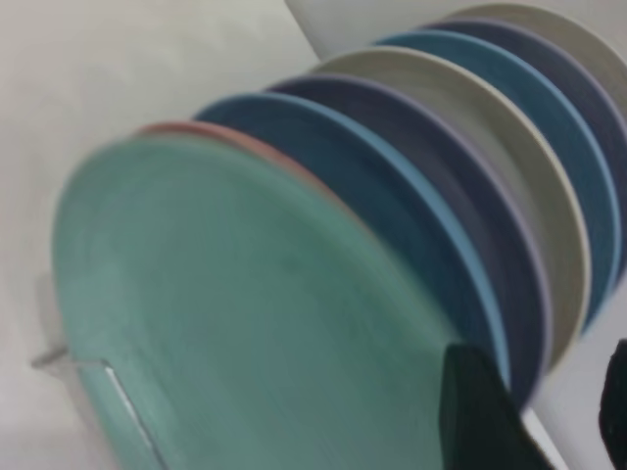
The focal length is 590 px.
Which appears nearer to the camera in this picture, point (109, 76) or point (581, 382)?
point (109, 76)

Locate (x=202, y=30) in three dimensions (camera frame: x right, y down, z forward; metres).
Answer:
(-0.076, -0.151, 0.431)

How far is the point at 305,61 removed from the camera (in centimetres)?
47.7

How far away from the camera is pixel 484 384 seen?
0.345 ft

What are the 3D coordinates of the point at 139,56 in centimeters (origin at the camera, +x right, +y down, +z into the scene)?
(-11.2, -12.2, 39.8)

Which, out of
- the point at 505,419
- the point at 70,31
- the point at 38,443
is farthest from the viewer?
the point at 70,31

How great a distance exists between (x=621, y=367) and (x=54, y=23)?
369 mm

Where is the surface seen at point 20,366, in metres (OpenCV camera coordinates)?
(-0.148, 0.065, 0.309)

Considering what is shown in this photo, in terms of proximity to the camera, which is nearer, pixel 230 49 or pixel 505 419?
pixel 505 419

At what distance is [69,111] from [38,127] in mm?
22

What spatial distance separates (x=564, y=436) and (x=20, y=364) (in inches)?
16.95

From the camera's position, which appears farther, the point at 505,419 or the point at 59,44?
the point at 59,44

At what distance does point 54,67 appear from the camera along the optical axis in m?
0.364

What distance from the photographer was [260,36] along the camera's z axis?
459 mm

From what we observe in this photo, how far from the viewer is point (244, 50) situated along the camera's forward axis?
17.59 inches

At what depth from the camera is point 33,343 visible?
0.315m

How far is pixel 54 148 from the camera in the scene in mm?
350

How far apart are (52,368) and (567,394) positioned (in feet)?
1.386

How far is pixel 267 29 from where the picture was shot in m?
0.466

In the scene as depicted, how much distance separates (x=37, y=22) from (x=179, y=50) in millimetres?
91

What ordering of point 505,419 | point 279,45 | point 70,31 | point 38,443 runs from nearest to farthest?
point 505,419 < point 38,443 < point 70,31 < point 279,45

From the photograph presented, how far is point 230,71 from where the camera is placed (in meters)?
0.435

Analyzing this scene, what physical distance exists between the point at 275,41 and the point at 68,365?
0.934ft
